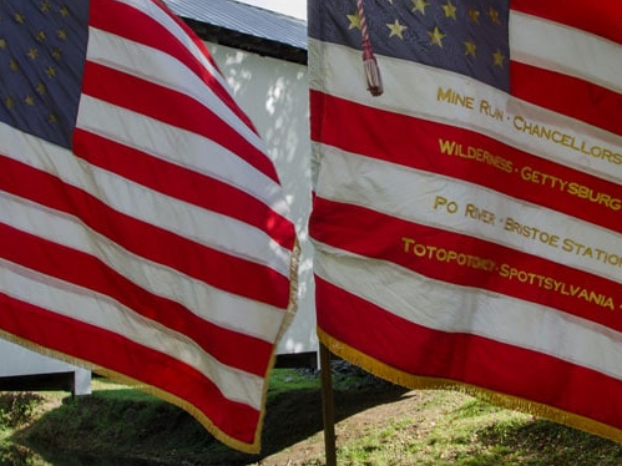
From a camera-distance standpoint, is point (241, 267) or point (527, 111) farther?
point (241, 267)

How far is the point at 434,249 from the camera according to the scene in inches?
126

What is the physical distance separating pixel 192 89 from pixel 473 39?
218 cm

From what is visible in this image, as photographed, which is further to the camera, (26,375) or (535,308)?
(26,375)

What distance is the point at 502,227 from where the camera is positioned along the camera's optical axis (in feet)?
10.7

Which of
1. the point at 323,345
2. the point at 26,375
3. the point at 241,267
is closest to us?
the point at 323,345

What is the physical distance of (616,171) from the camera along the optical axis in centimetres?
334

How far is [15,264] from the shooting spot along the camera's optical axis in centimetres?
516

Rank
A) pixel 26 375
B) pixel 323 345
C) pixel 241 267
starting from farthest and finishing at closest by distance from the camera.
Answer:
1. pixel 26 375
2. pixel 241 267
3. pixel 323 345

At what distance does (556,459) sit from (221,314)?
1013 cm

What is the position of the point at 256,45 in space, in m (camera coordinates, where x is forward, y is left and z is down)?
(15.62, 0.80, -2.74)

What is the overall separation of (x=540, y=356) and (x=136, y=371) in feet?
7.41

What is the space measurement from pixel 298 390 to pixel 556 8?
17326 millimetres

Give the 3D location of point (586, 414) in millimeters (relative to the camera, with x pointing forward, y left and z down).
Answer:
(3304, -832, 543)

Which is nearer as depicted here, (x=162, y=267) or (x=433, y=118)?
(x=433, y=118)

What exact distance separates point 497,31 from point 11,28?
2.94 m

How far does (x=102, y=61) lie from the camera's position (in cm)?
516

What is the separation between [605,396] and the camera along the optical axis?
333 cm

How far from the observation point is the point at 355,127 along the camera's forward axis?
3190mm

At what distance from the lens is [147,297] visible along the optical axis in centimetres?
508

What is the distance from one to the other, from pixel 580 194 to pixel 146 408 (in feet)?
59.7

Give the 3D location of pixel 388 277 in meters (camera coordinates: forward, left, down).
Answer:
(3.18, -0.23, 0.13)

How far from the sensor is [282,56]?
1620cm
